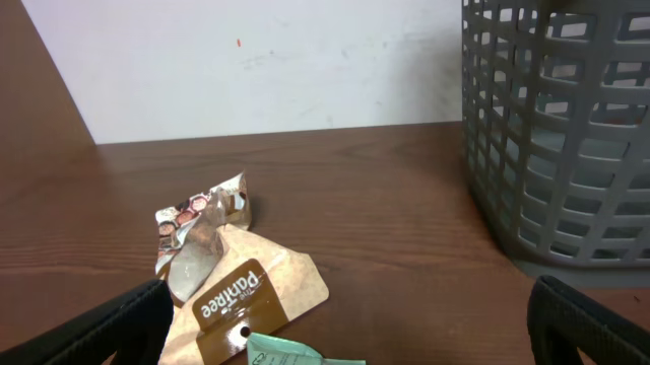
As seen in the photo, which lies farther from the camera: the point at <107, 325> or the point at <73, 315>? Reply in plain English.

Looking at the point at <107, 325> and the point at <73, 315>, the one further back is the point at <73, 315>.

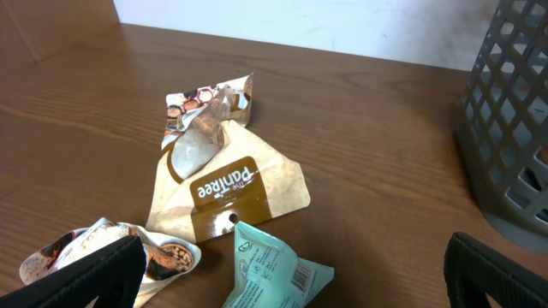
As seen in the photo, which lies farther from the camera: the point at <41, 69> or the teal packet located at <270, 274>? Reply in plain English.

Looking at the point at <41, 69> and the teal packet located at <270, 274>, the one further back is the point at <41, 69>.

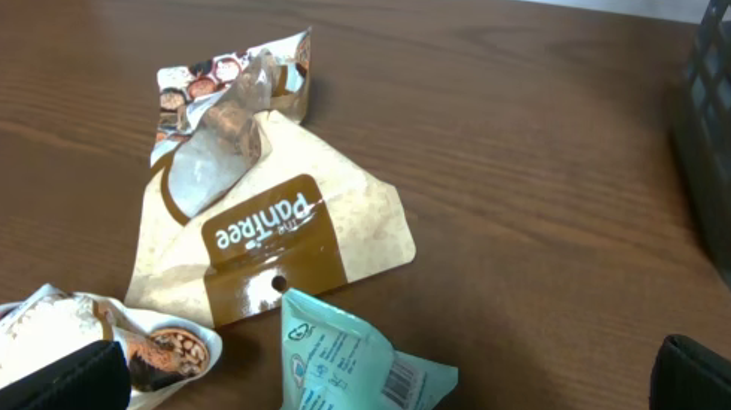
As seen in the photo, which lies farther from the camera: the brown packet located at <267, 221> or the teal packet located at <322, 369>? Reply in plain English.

Looking at the brown packet located at <267, 221> and the teal packet located at <322, 369>, the one further back is the brown packet.

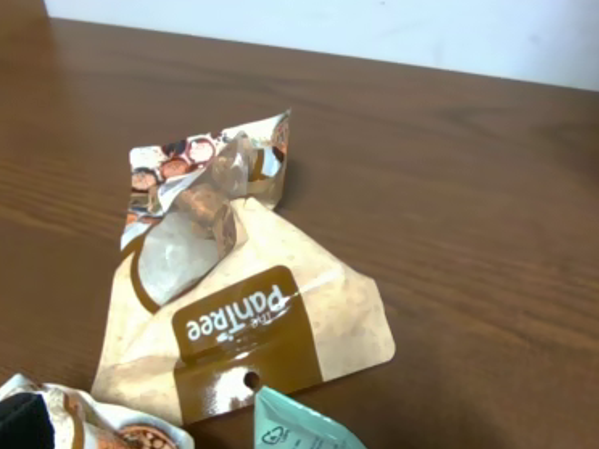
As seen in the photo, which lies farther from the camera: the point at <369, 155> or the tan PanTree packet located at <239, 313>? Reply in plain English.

Looking at the point at <369, 155> and the tan PanTree packet located at <239, 313>, the one further back is the point at <369, 155>.

